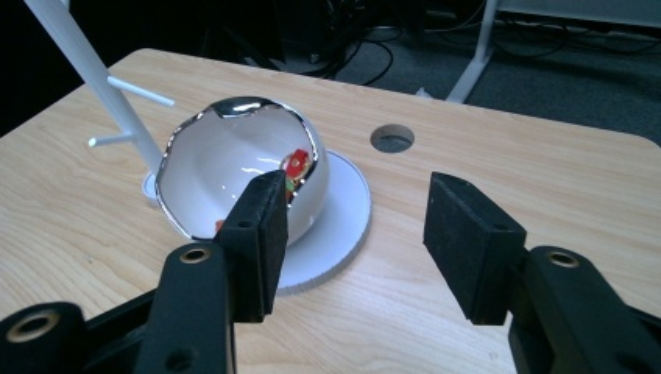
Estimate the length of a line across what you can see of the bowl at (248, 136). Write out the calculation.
Actual size ≈ 13.7 cm
Edges: (161, 165), (328, 173)
Apparent size = √((328 − 161)² + (173 − 165)²) = 167 px
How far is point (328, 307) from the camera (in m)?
0.271
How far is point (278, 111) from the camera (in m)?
0.276
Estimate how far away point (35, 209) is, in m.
0.394
